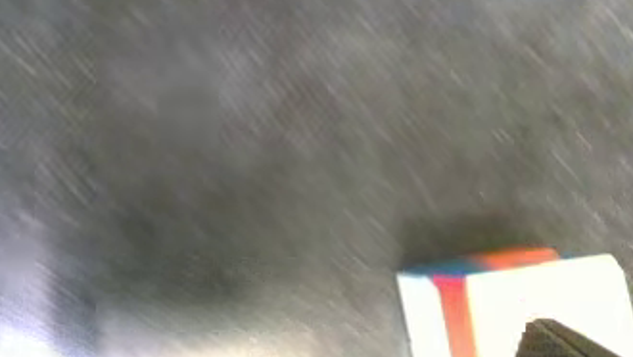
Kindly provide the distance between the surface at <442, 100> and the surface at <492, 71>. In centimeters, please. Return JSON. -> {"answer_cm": 2.6}
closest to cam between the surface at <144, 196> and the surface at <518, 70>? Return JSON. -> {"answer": "surface at <144, 196>"}
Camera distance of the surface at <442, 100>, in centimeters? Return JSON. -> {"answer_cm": 26.0}
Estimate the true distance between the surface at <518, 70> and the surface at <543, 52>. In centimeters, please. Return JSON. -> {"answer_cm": 1.4}
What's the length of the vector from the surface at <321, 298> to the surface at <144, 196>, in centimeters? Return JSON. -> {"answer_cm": 7.5}
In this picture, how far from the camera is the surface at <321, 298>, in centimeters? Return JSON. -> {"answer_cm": 23.7}
